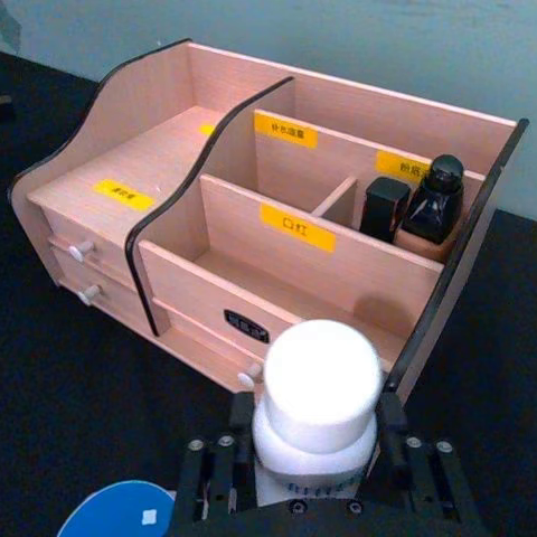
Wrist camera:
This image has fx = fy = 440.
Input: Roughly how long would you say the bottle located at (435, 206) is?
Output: 4.2 centimetres
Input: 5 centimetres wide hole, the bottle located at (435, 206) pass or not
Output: yep
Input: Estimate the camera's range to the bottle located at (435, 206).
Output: 22.3 centimetres
